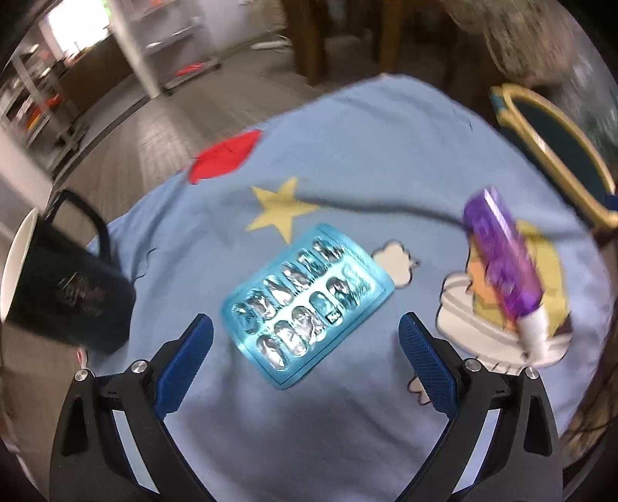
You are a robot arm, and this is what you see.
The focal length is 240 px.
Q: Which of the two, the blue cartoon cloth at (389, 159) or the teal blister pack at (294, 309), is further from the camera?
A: the blue cartoon cloth
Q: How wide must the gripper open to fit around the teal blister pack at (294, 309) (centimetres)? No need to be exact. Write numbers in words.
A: seven centimetres
